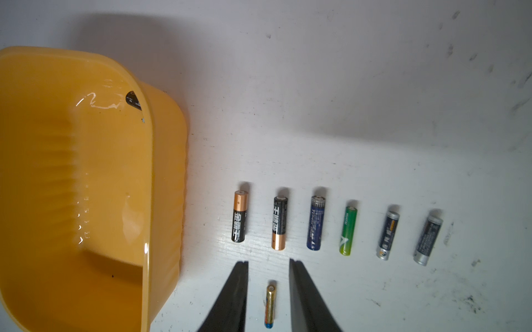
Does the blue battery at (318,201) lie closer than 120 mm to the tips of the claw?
yes
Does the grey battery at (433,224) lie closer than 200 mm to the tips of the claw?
yes
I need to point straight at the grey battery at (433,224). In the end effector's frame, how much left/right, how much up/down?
right: 145 mm, down: 28 mm
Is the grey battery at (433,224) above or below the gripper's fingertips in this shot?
above
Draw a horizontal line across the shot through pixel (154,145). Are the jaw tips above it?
no
